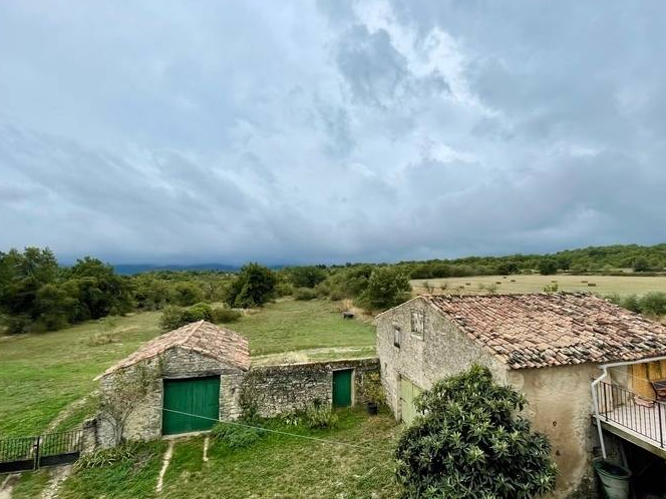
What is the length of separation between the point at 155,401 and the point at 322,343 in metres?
15.3

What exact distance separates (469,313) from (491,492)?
202 inches

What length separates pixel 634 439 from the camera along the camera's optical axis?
24.5ft

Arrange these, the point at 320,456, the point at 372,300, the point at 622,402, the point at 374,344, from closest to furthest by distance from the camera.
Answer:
1. the point at 622,402
2. the point at 320,456
3. the point at 374,344
4. the point at 372,300

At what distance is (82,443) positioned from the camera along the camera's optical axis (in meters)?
12.5

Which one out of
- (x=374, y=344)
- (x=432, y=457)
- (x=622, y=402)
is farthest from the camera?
(x=374, y=344)

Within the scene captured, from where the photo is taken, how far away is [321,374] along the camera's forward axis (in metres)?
15.0

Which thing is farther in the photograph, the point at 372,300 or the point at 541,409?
the point at 372,300

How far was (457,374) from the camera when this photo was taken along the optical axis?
29.7 ft

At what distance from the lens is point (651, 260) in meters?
52.5

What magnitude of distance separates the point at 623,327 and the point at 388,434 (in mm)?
8622

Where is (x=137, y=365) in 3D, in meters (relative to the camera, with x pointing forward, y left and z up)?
(12.83, 6.97, -4.20)

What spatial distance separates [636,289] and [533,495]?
40075 mm

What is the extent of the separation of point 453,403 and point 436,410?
57cm

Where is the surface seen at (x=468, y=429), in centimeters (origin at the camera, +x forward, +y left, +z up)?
(740, -295, -391)

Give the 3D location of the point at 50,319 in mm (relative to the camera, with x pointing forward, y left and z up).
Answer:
(43631, 34007, -8554)

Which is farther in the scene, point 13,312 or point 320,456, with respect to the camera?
point 13,312

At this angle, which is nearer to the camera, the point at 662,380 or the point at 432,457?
the point at 432,457

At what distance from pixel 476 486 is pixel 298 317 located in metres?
36.5

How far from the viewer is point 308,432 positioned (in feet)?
44.5

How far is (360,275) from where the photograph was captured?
179ft

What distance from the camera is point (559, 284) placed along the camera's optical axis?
1679 inches

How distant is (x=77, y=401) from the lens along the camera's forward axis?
18011 mm
